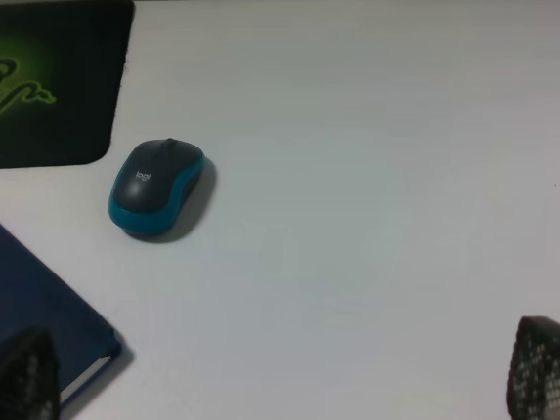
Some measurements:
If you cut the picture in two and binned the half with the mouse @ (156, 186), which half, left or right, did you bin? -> left
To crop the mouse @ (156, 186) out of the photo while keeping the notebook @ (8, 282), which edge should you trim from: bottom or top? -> top
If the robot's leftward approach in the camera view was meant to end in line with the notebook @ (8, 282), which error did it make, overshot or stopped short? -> stopped short
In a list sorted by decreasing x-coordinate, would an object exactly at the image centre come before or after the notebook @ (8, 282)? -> before
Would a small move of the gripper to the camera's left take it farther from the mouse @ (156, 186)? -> no
